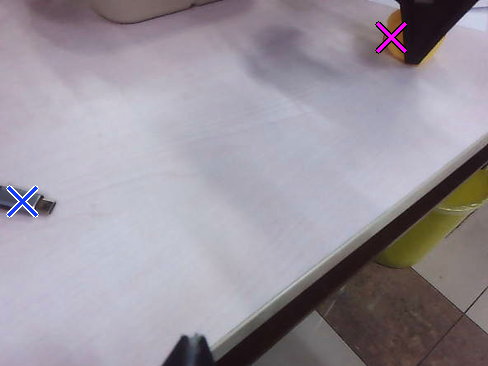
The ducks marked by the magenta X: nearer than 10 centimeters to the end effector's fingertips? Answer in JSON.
{"value": false}
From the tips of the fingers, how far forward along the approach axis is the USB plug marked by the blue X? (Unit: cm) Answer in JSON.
{"value_cm": 9.5}
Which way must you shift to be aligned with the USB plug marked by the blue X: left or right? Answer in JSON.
{"value": "left"}
